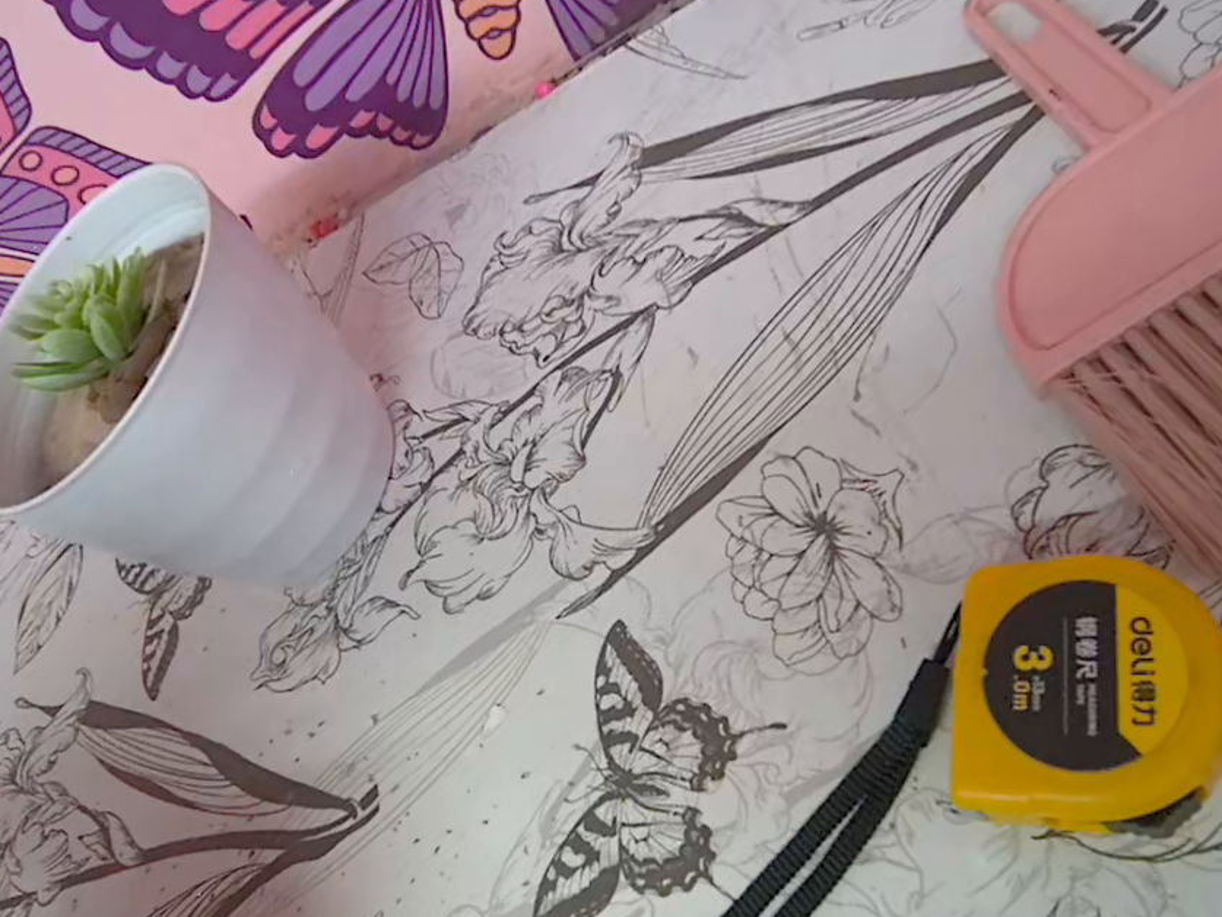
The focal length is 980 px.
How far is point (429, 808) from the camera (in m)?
0.33
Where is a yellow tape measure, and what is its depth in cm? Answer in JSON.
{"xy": [1089, 681], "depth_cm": 20.9}
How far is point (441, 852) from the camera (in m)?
0.32
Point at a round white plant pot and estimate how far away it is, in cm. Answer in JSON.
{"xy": [234, 486], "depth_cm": 33.1}
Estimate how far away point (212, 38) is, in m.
0.45
